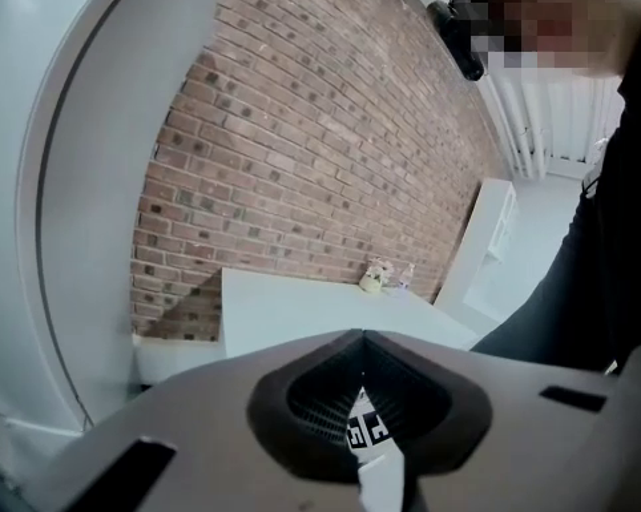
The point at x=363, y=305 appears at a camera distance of 1.0 meters.
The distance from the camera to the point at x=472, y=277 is 1.5 meters.
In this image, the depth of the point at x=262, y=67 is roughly 0.6 meters.
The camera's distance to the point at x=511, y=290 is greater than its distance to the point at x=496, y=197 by 0.6 meters.
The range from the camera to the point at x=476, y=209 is 1.5 meters.
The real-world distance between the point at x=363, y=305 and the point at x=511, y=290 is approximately 2.5 meters.
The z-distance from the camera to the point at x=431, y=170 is 1.2 meters.
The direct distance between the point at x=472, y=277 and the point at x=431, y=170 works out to 1.1 meters.
